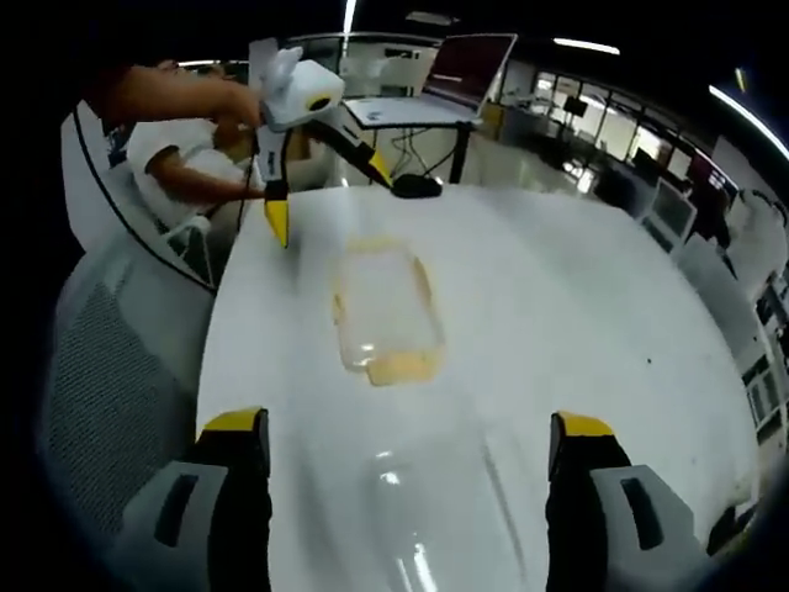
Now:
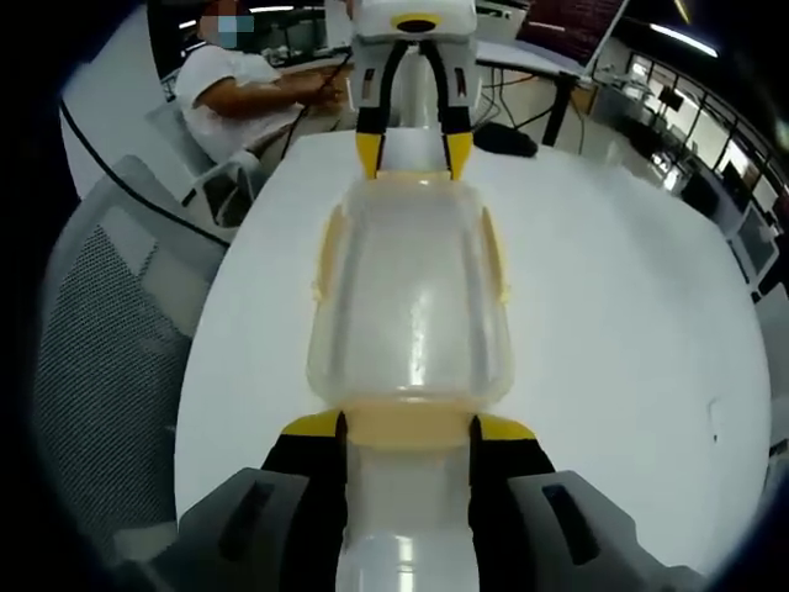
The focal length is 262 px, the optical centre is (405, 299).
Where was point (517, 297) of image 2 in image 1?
[438, 294]
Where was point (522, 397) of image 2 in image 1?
[457, 352]
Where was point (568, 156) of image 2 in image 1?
[471, 189]
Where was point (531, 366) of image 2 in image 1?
[458, 333]
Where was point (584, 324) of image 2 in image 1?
[492, 302]
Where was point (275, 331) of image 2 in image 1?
[275, 342]
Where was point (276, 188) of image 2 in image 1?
[246, 243]
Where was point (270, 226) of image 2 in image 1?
[250, 272]
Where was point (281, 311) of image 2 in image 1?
[277, 329]
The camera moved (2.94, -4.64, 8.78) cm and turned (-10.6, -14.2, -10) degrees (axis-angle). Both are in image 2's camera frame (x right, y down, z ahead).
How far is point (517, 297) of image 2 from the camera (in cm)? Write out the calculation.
In image 1: (438, 294)
Lens distortion: small
Corrected for the turn = (438, 294) rotated by (10.6, 14.2, 10) degrees = (514, 255)
Disparity in y = 255 - 297 = -42 px
Pixels from centre = 255 - 299 = -44 px
Depth = (focal length × move down - pixels from centre × move ahead) / disparity = (262 × (-4.64) - (-44) × 8.78) / (-42) = (-1215.68 - (-386.32)) / (-42) = -829.36 / (-42) = 19.7 cm
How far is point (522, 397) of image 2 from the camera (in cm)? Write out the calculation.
In image 1: (457, 352)
Lens distortion: too large to triangulate
Estimated depth ≈ 15.9 cm
